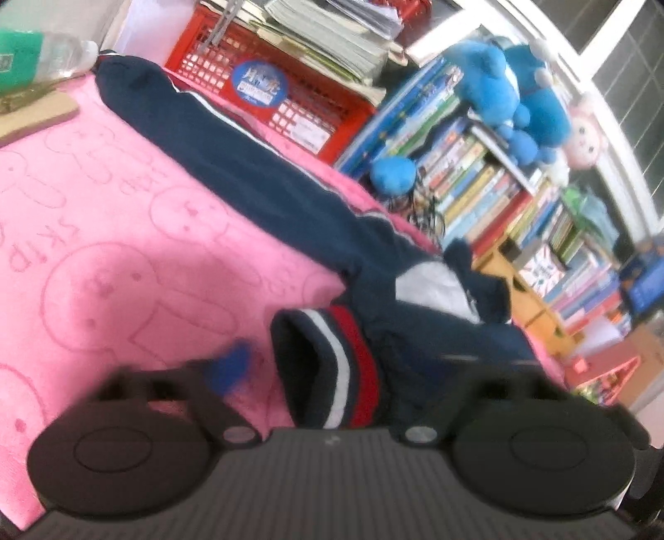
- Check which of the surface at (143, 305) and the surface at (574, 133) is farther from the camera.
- the surface at (574, 133)
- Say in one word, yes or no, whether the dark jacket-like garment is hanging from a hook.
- No
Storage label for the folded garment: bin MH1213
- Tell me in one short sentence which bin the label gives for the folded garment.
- The label gives bin MH1213 for the folded garment.
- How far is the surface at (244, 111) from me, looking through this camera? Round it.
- 45 centimetres
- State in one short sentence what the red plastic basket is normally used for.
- It is normally used for holding and organizing loose items.
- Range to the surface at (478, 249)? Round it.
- 60 centimetres
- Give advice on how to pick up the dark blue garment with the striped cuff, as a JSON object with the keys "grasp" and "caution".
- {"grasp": "pinch a raised fold of the fabric and lift slowly", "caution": "avoid catching the pink cloth underneath"}
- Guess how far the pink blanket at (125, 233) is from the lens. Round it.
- 15 centimetres
